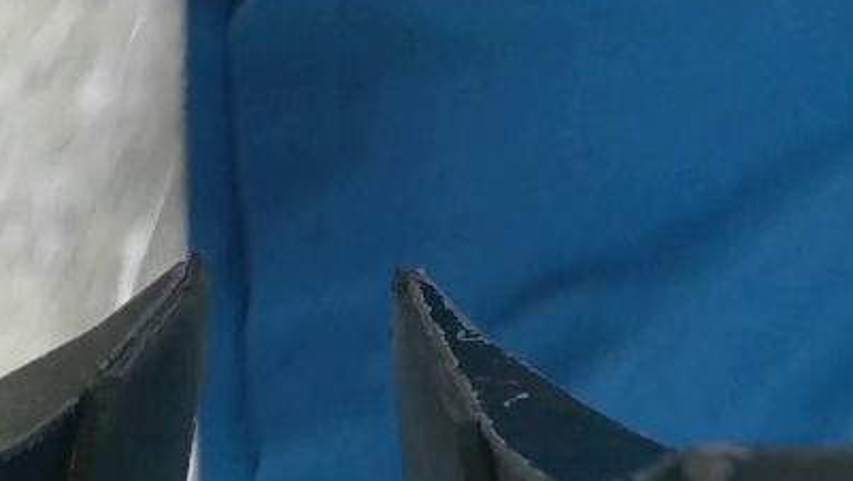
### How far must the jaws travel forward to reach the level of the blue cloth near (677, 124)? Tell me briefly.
8.3 cm ahead.

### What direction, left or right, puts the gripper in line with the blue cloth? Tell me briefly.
Looks like right.

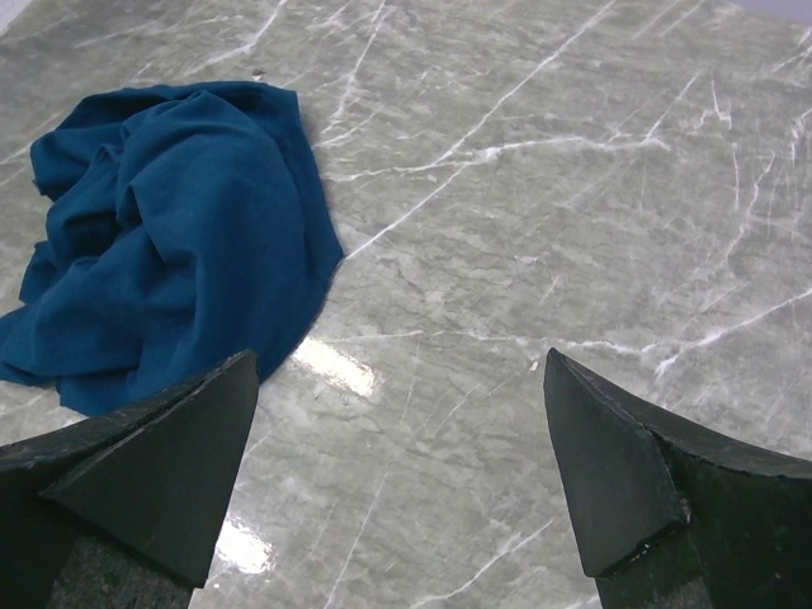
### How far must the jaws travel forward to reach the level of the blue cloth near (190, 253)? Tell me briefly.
13.2 cm ahead.

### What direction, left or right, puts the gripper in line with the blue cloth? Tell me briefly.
Looks like left.

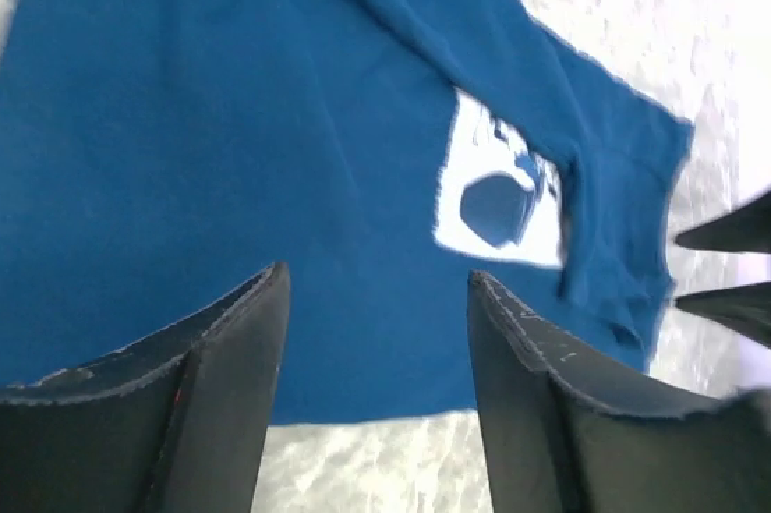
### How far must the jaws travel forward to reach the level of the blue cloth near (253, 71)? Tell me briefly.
15.5 cm ahead.

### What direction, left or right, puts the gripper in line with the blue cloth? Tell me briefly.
Looks like left.

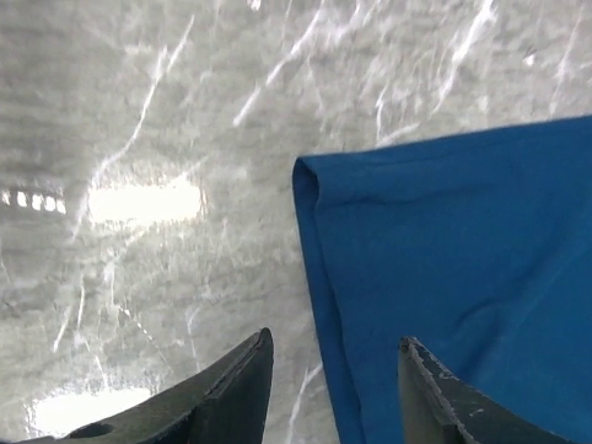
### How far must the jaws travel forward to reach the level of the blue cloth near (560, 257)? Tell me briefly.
14.6 cm ahead.

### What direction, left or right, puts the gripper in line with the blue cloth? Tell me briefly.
Looks like right.

